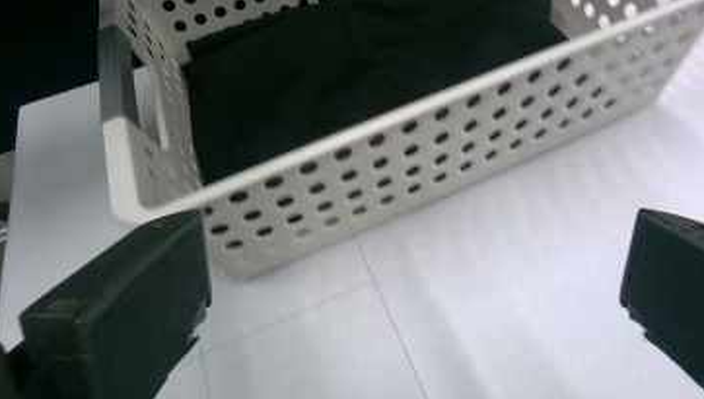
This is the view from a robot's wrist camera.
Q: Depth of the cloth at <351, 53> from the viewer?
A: Roughly 11.5 inches.
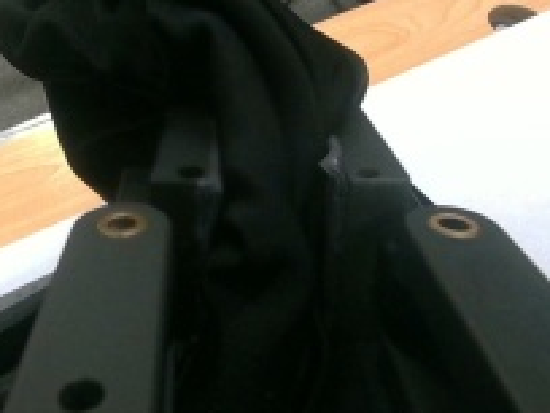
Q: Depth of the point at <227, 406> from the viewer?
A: Roughly 3.4 inches.
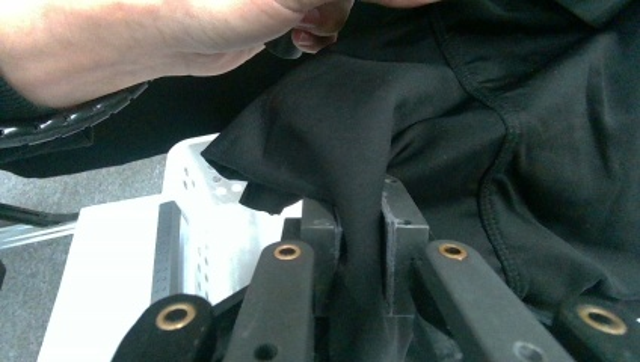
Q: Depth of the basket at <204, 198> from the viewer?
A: Roughly 11.6 inches.
